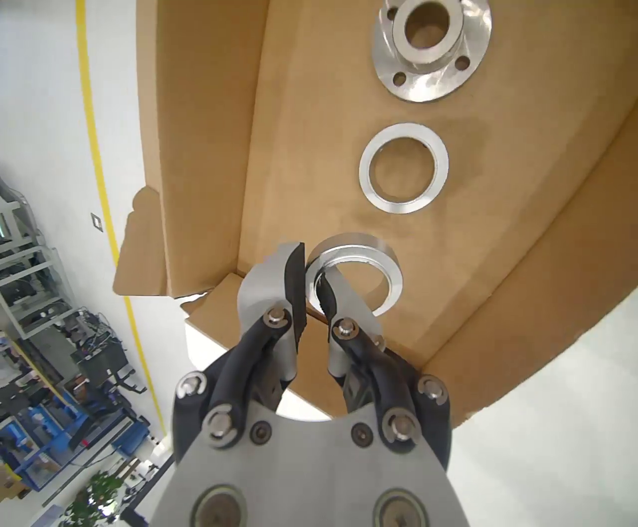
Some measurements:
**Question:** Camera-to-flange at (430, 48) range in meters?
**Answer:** 0.1

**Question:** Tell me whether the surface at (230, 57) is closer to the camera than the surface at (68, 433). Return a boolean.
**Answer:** true

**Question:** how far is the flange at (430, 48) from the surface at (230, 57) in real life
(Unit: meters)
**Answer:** 0.1

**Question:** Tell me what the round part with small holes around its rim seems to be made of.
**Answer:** It seems to be made of shiny, silvery metal.

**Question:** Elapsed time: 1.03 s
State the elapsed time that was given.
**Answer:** The elapsed time given is 1.03 s.

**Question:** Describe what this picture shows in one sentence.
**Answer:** A two-fingered gripper is closing on a metal ring in an open cardboard box that also holds another ring and a flanged metal part with holes, with a cluttered workspace off to the left.

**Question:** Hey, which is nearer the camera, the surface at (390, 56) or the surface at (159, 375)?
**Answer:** surface at (390, 56)

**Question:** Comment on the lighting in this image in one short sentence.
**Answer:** The scene is brightly and fairly evenly lit, with the pale floor looking almost washed out.

